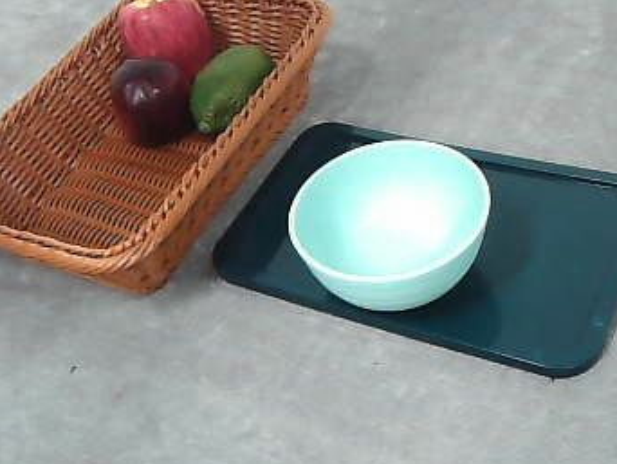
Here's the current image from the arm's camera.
**After applying np.flipud to the image, which would appear lower, the red fruit seen at (166,24) or the dark purple fruit seen at (147,98)?**
The red fruit.

**Someone sees this photo directly on a screen. Which half, right or left, should they look at to find the dark purple fruit seen at (147,98)?**
Left.

